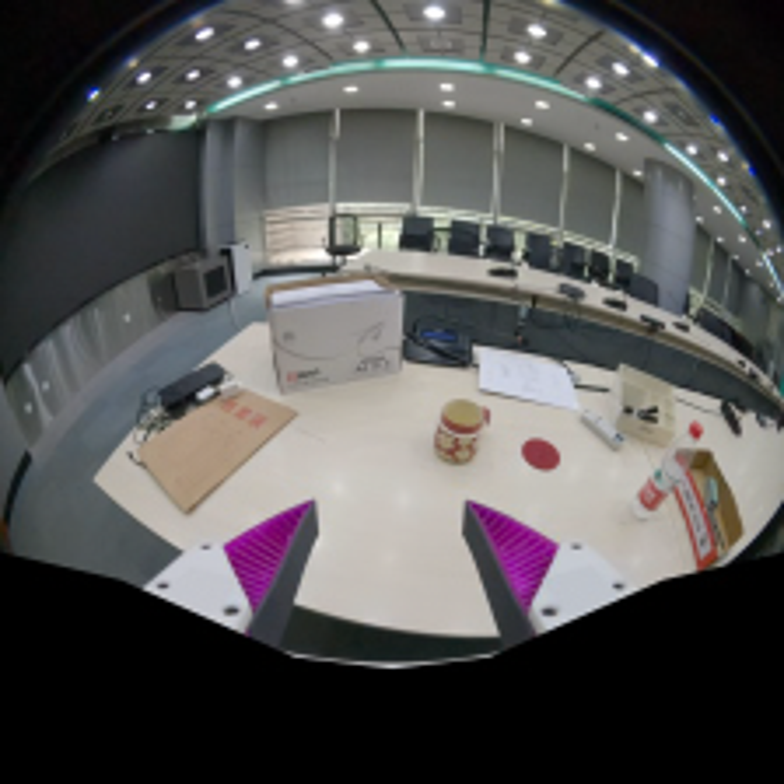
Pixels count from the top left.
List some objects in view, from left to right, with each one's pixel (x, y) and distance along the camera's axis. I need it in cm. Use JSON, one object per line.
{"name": "brown paper envelope", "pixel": [197, 453], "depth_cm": 52.4}
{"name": "white cardboard box", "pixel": [323, 334], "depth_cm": 66.3}
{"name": "black office chair", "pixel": [344, 236], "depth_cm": 452.2}
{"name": "white paper sheet", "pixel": [358, 288], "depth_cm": 77.0}
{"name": "black office chair", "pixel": [418, 232], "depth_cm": 424.2}
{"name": "patterned mug", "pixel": [460, 425], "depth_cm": 51.3}
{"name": "black office chair", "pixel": [463, 239], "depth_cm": 411.7}
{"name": "black office chair", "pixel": [498, 239], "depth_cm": 428.5}
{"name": "white paper sheet", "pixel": [505, 372], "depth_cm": 82.0}
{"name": "red round coaster", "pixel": [537, 453], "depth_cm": 58.0}
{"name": "black office chair", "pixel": [537, 246], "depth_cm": 409.2}
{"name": "black office chair", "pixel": [575, 264], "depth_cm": 437.0}
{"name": "white power strip", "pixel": [593, 421], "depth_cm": 63.6}
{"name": "black office chair", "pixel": [600, 264], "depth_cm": 439.5}
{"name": "black office chair", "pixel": [624, 271], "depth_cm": 439.2}

